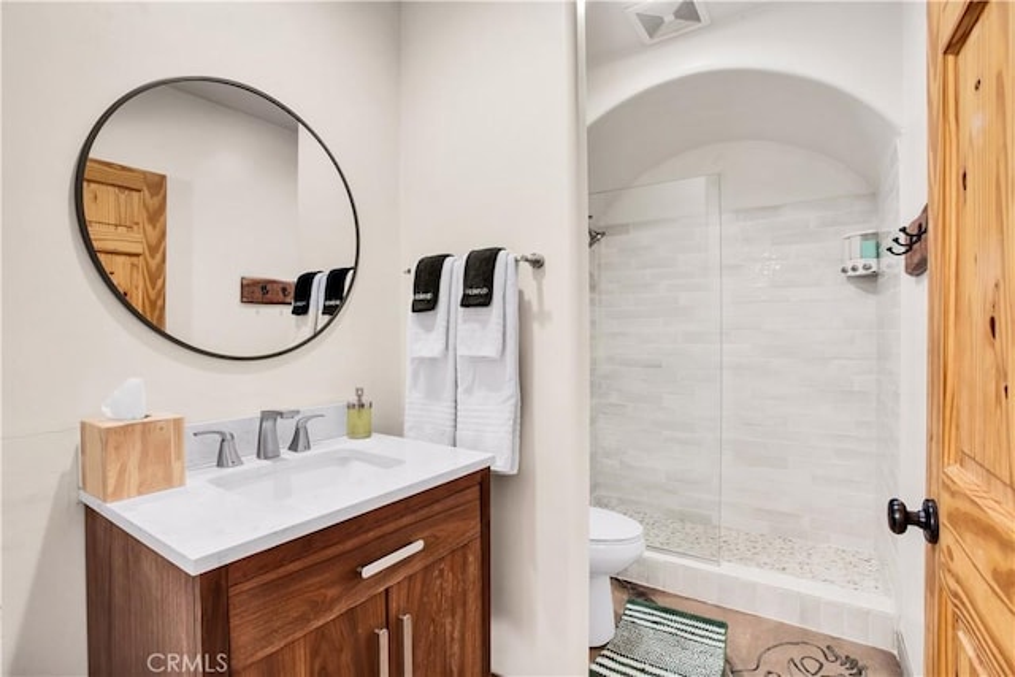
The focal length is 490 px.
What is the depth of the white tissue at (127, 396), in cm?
104.7
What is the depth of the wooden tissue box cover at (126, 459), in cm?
102.7
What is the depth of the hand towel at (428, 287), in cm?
157.3
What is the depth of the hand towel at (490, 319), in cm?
146.0
